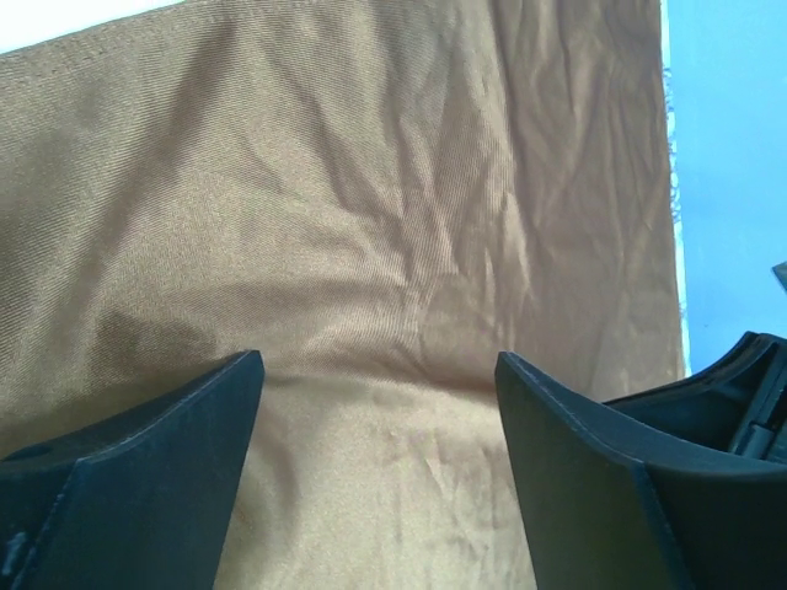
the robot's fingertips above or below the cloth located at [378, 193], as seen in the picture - below
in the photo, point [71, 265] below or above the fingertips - above
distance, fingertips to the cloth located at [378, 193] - 2.6 in
